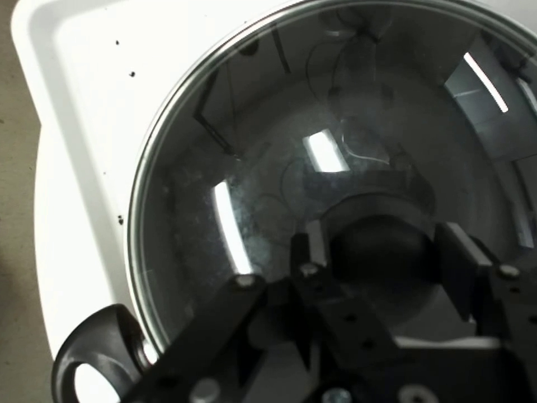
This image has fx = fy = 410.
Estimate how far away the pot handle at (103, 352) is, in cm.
22.6
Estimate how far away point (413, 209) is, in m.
0.173
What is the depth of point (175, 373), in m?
0.085
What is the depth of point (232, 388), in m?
0.096
